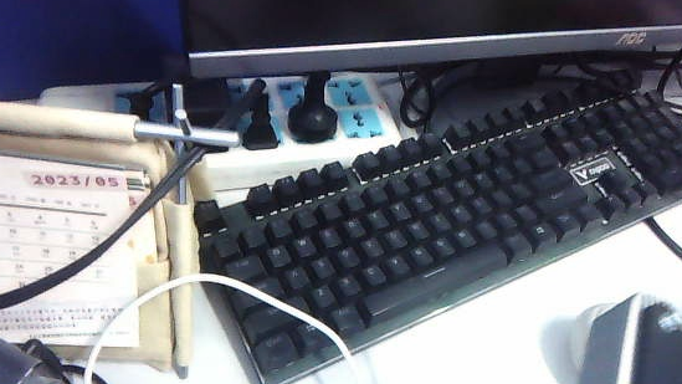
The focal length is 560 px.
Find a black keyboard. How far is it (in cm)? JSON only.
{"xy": [375, 244], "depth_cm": 38.9}
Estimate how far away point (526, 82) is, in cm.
51.7
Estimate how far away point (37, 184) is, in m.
0.28
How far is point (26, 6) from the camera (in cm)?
40.7
